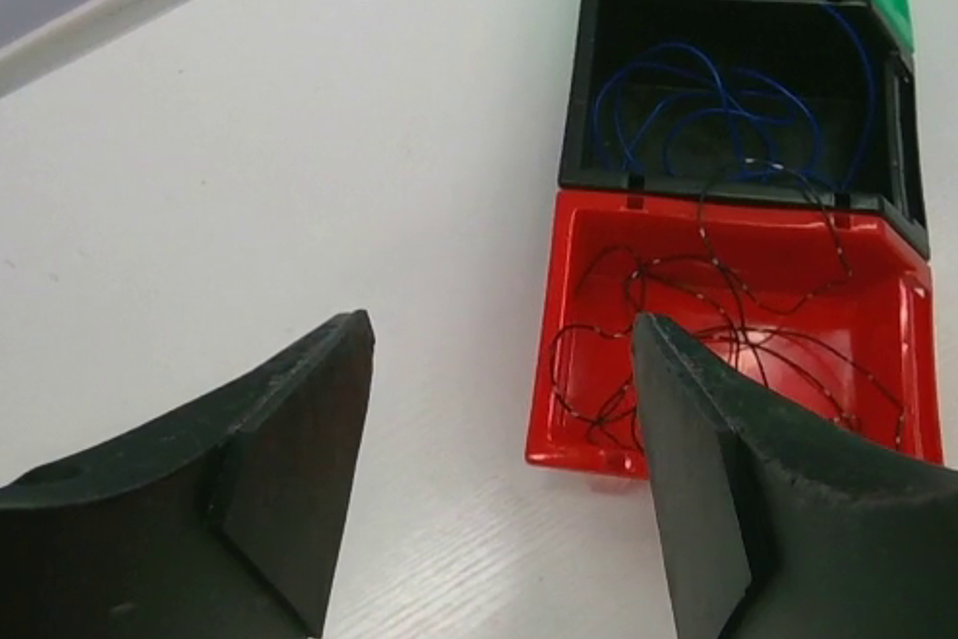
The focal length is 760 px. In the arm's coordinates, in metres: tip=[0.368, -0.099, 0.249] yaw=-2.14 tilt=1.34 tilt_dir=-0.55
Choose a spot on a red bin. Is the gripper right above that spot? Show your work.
Red bin: pixel (738, 223)
Going straight down, the gripper lands at: (551, 467)
Offset right in the image ≈ 0.084 m
Offset up in the image ≈ 0.102 m
Image right, in the arm's axes = (cos(yaw), sin(yaw)) = (cos(-2.14), sin(-2.14)) = (-0.539, -0.842)
Image up, in the arm's axes = (-sin(yaw), cos(yaw)) = (0.842, -0.539)
Move = offset right * image right + offset up * image up = 0.084 * (-0.539, -0.842) + 0.102 * (0.842, -0.539) = (0.041, -0.126) m
Target = tip + move = (0.368, -0.099) + (0.041, -0.126) = (0.409, -0.225) m
Length of the move = sqrt(0.041^2 + (-0.126)^2) = 0.133 m
Lined up (within 0.02 m)? 0.133 >= 0.02, so no
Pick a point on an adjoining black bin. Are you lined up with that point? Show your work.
Adjoining black bin: pixel (585, 88)
Going straight down, the gripper lands at: (551, 467)
Offset right in the image ≈ 0.021 m
Offset up in the image ≈ 0.174 m
Image right, in the arm's axes = (cos(yaw), sin(yaw)) = (cos(-2.14), sin(-2.14)) = (-0.539, -0.842)
Image up, in the arm's axes = (-sin(yaw), cos(yaw)) = (0.842, -0.539)
Move = offset right * image right + offset up * image up = 0.021 * (-0.539, -0.842) + 0.174 * (0.842, -0.539) = (0.135, -0.111) m
Target = tip + move = (0.368, -0.099) + (0.135, -0.111) = (0.503, -0.210) m
Length of the move = sqrt(0.135^2 + (-0.111)^2) = 0.175 m
Lined up (within 0.02 m)? 0.175 >= 0.02, so no
